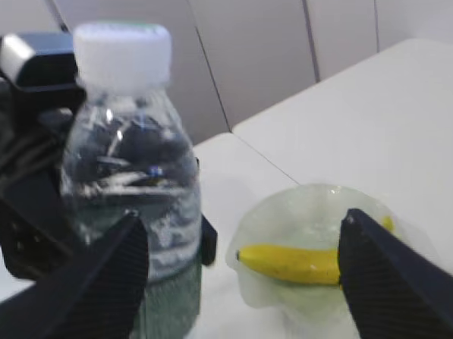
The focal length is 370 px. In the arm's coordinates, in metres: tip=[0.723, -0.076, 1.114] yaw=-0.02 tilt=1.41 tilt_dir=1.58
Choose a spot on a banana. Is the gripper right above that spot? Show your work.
Banana: pixel (285, 263)
Where the gripper would land: below the image
Error right in the image ≈ -0.004 m
Error up in the image ≈ 0.213 m
Image right, in the arm's axes = (cos(yaw), sin(yaw)) = (cos(-0.02), sin(-0.02)) = (1.000, -0.020)
Image up, in the arm's axes = (-sin(yaw), cos(yaw)) = (0.020, 1.000)
Move = error right · image right + error up · image up = -0.004 · (1.000, -0.020) + 0.213 · (0.020, 1.000) = (0.000, 0.213) m
New position = tip + move = (0.723, -0.076) + (0.000, 0.213) = (0.723, 0.137) m
Distance to move = √(0.000² + 0.213²) = 0.213 m
Lined up (within 0.02 m)? 0.213 ≥ 0.02, so no
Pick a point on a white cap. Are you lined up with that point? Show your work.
White cap: pixel (120, 56)
Where the gripper would land: below the image
Error right in the image ≈ -0.041 m
Error up in the image ≈ 0.066 m
Image right, in the arm's axes = (cos(yaw), sin(yaw)) = (cos(-0.02), sin(-0.02)) = (1.000, -0.020)
Image up, in the arm's axes = (-sin(yaw), cos(yaw)) = (0.020, 1.000)
Move = error right · image right + error up · image up = -0.041 · (1.000, -0.020) + 0.066 · (0.020, 1.000) = (-0.040, 0.067) m
New position = tip + move = (0.723, -0.076) + (-0.040, 0.067) = (0.683, -0.009) m
Distance to move = √((-0.040)² + 0.067²) = 0.078 m
Lined up (within 0.02 m)? 0.078 ≥ 0.02, so no
